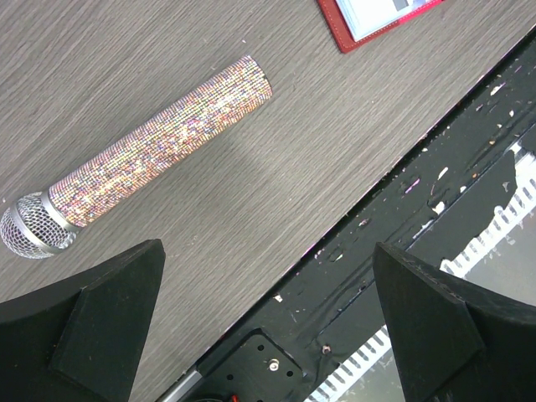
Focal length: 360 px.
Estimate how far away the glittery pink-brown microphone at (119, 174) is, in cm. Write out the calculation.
True size: about 22.4 cm
Opposite edges: (8, 246), (267, 81)
Size in pixels = sqrt((267 - 8)^2 + (246 - 81)^2) = 307 px
Depth = focal length * true size / size in pixels = 360 * 22.4 / 307 = 26.3 cm
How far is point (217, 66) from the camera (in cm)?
30.4
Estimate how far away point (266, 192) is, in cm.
32.5
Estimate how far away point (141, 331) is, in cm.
12.4
